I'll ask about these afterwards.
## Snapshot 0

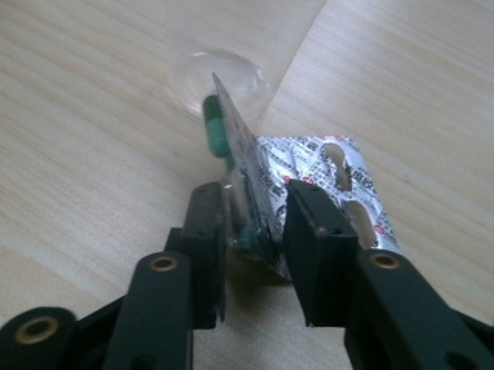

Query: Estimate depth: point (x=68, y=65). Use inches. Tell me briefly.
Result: It's about 5.5 inches away.
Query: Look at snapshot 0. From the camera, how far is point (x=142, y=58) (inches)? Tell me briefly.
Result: I'd estimate 6.0 inches.
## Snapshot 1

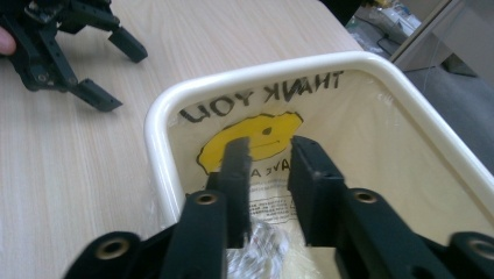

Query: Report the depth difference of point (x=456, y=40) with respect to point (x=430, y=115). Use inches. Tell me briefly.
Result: The gap is 42.2 inches.
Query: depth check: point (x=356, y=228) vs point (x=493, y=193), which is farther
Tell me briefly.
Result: It's point (x=493, y=193).
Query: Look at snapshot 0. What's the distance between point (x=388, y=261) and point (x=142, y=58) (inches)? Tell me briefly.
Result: The distance is about 5.3 inches.
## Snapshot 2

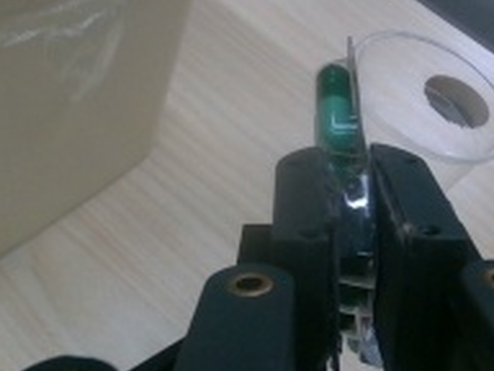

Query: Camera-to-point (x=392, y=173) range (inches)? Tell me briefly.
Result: Estimated at 3.6 inches.
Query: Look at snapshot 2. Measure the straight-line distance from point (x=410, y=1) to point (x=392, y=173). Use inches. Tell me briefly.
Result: Approximately 15.2 inches.
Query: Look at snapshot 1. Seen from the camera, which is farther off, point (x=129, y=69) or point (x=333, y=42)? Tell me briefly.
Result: Point (x=333, y=42) sits farther back.
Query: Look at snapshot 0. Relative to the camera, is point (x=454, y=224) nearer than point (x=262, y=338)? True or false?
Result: False
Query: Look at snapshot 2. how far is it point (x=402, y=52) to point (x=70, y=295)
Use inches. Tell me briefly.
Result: Looks like 10.9 inches.
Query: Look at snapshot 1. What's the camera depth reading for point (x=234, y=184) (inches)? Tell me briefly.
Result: Approximately 3.1 inches.
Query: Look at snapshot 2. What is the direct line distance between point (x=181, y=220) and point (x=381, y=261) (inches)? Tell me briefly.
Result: Close to 7.3 inches.
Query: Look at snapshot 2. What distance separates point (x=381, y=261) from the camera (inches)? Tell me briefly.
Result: Looks like 3.3 inches.
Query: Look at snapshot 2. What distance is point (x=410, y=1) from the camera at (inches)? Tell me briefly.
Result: Maybe 17.0 inches.
